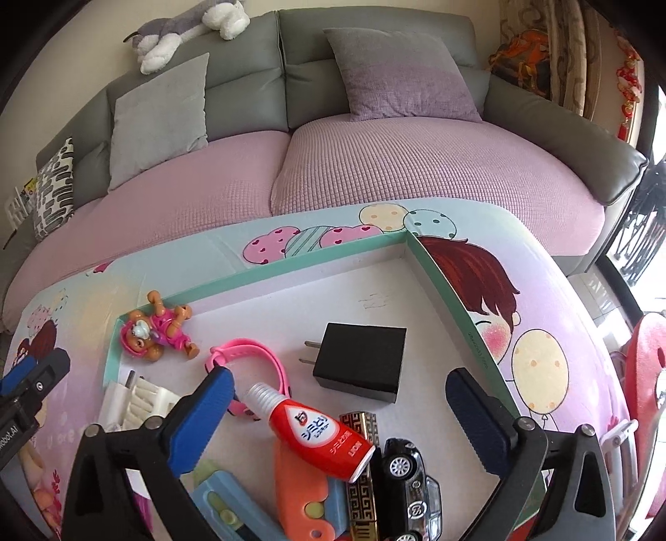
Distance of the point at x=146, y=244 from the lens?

roughly 12.9 inches

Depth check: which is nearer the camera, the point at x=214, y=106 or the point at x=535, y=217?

the point at x=535, y=217

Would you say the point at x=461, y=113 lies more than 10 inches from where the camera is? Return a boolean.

true

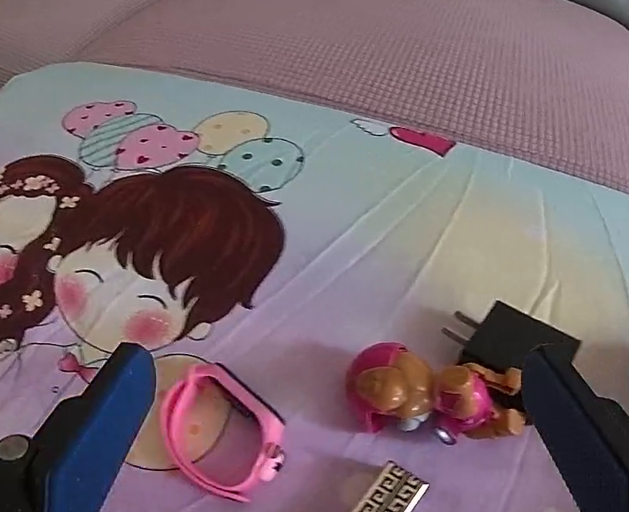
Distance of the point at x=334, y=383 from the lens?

roughly 8.8 inches

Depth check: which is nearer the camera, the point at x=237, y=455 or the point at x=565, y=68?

the point at x=237, y=455

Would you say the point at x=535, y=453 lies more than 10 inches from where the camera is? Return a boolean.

false

